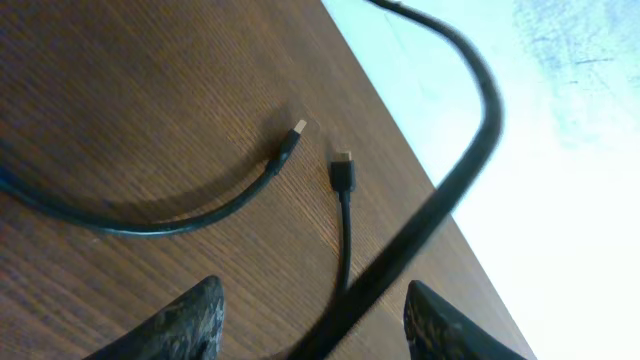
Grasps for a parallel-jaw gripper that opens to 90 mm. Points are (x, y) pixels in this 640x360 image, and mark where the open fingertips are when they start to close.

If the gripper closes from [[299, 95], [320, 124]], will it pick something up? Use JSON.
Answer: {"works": false, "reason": "misses"}

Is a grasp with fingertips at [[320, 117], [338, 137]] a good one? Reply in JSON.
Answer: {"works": false, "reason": "misses"}

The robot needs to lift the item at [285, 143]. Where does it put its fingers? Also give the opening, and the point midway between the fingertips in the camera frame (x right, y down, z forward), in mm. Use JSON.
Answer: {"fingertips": [[273, 131], [297, 160]], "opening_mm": 24, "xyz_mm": [-22, -21, 196]}

